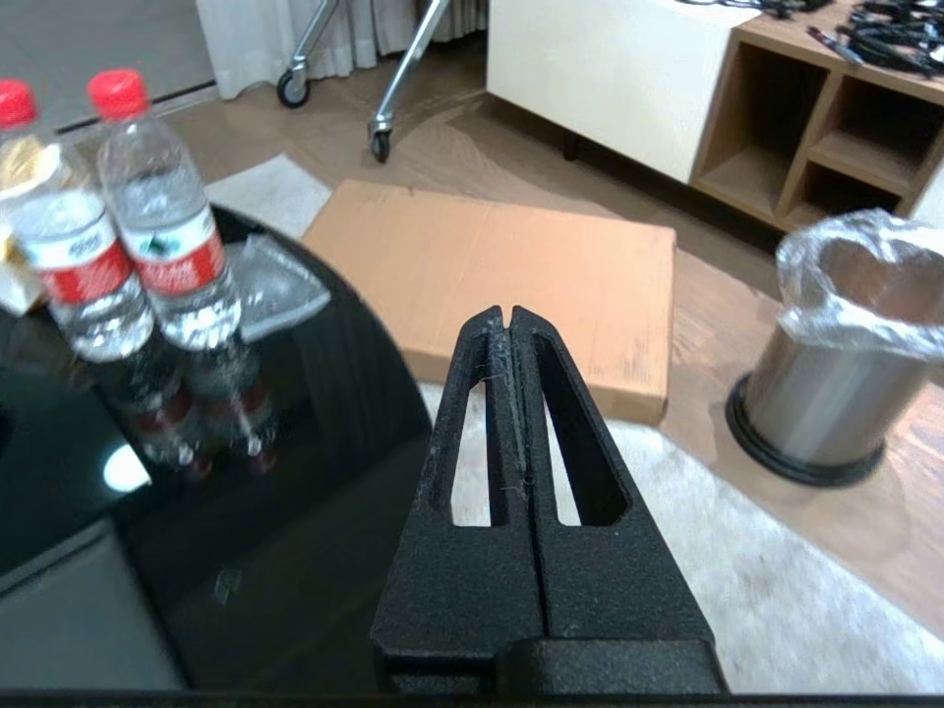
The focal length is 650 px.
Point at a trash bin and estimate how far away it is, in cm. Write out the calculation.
Position in the image: (912, 296)
Edges: (792, 235), (920, 390)
Span in pixels = sqrt((920 - 792)^2 + (390 - 235)^2) = 201 px
Actual span: about 25.3 cm
Depth = focal length * actual span / span in pixels = 650 * 25.3 / 201 = 81.8 cm
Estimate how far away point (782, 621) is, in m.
0.812
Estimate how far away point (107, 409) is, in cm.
47.8
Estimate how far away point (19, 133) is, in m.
0.394
